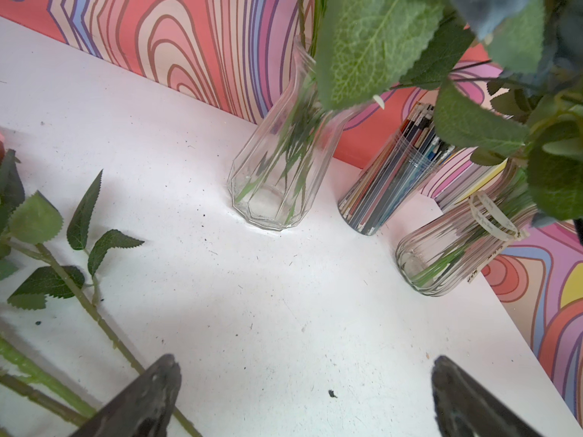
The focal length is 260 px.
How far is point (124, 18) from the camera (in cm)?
36.6
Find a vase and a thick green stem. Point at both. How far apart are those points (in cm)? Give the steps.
Vase: at (442, 254), depth ≈ 37.0 cm
Thick green stem: at (0, 375), depth ≈ 14.5 cm
Gap in the image plane ≈ 37.8 cm
Depth gap = 37.0 − 14.5 = 22.5 cm
Straight-line distance = √(gap in the image plane² + depth gap²) = √(37.8² + 22.5²) = 44.0 cm
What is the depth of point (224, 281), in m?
0.25
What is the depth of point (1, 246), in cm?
16.9
